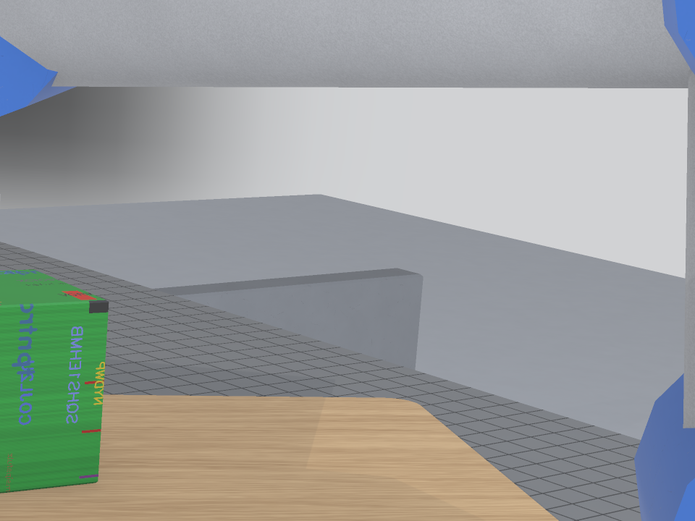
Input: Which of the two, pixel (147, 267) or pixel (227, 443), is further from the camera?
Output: pixel (147, 267)
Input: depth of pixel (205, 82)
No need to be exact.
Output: about 23 in
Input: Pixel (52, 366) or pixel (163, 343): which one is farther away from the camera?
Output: pixel (163, 343)
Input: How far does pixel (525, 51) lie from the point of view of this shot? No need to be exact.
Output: about 20 in
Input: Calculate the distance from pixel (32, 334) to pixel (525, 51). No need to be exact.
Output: about 14 in
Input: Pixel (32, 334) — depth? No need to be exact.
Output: about 31 in
